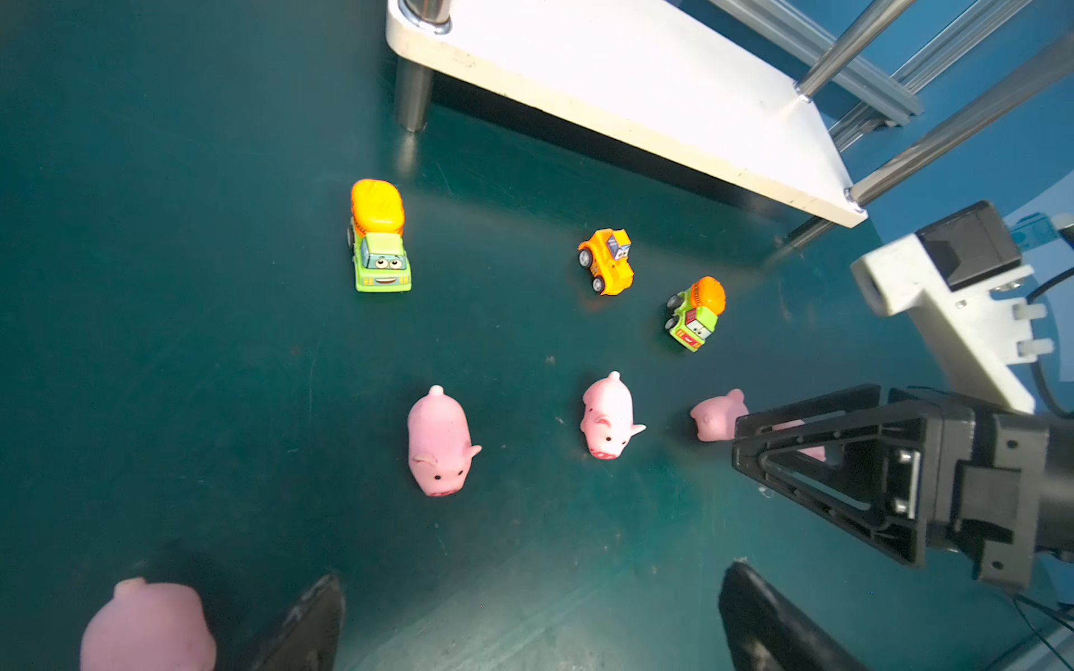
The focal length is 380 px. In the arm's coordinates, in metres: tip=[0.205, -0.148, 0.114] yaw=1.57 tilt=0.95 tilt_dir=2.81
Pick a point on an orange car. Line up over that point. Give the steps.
Orange car: pixel (602, 253)
Spot straight below the gripper: (433, 568)
Gap right in the picture ≈ 0.100 m
Gap up in the picture ≈ 0.193 m
Picture right, in the arm's axes = (cos(yaw), sin(yaw)) = (cos(1.57), sin(1.57)) = (0.001, 1.000)
Picture up, in the arm's axes = (-sin(yaw), cos(yaw)) = (-1.000, 0.001)
Move = gap right * picture right + gap up * picture up = 0.100 * (0.001, 1.000) + 0.193 * (-1.000, 0.001) = (-0.193, 0.100) m
New position = tip + move = (0.205, -0.148) + (-0.193, 0.100) = (0.012, -0.048) m
Length of the move = sqrt((-0.193)^2 + 0.100^2) = 0.217 m
Lined up to begin with (within 0.02 m)? 0.217 >= 0.02, so no
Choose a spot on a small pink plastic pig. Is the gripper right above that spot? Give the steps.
Small pink plastic pig: pixel (442, 450)
Spot straight below the gripper: (433, 568)
Gap right in the picture ≈ -0.006 m, ignoring height (the point only appears right of the landing spot because of the viewpoint)
Gap up in the picture ≈ 0.047 m
Picture right, in the arm's axes = (cos(yaw), sin(yaw)) = (cos(1.57), sin(1.57)) = (0.001, 1.000)
Picture up, in the arm's axes = (-sin(yaw), cos(yaw)) = (-1.000, 0.001)
Move = gap right * picture right + gap up * picture up = -0.006 * (0.001, 1.000) + 0.047 * (-1.000, 0.001) = (-0.047, -0.006) m
New position = tip + move = (0.205, -0.148) + (-0.047, -0.006) = (0.158, -0.154) m
Length of the move = sqrt((-0.047)^2 + (-0.006)^2) = 0.047 m
Lined up (within 0.02 m)? 0.047 >= 0.02, so no
